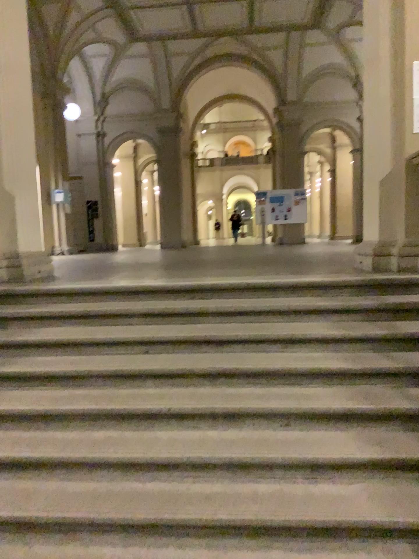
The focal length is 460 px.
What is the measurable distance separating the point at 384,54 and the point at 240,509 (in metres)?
3.97

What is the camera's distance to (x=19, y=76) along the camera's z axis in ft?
15.5

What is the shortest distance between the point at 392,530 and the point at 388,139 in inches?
130

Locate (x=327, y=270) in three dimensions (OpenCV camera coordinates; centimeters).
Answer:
(104, -2, 405)

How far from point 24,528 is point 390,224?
373 centimetres

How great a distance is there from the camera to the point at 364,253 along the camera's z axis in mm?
4297

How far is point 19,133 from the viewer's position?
15.4ft

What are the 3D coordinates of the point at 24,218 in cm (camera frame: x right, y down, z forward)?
(-190, -57, 478)

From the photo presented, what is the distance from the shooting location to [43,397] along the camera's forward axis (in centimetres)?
283

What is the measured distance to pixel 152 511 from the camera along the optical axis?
7.32 ft

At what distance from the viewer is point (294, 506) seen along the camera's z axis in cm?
216

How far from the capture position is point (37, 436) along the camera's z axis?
2.53 meters

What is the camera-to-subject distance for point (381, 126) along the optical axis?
4.27m

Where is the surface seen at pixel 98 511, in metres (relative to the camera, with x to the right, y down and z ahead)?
(-0.54, 1.15, 2.25)

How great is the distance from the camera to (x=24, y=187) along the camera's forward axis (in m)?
4.73
